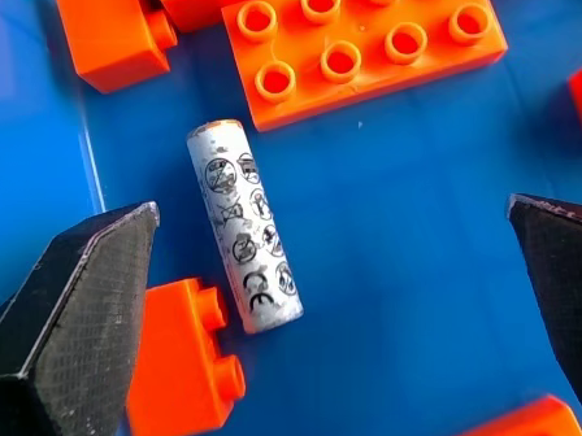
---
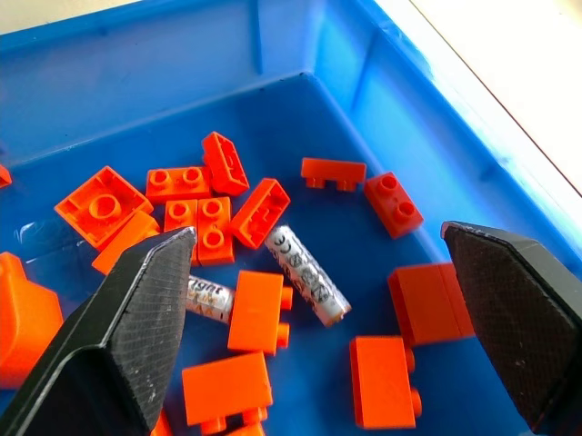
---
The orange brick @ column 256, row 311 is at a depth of 139 mm.
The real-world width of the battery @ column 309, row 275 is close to 13 mm.
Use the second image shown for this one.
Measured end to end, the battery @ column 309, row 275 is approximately 46 mm.
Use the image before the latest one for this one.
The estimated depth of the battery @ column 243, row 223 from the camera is 110 mm.
